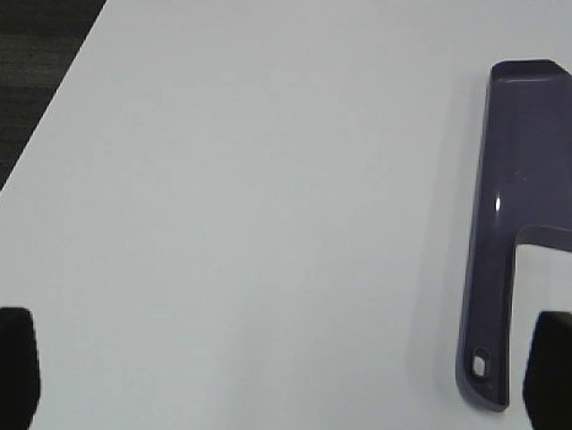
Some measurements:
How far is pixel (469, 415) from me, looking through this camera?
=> Its depth is about 36.3cm.
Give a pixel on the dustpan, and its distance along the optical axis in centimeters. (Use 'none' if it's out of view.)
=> (535, 208), 45.5cm
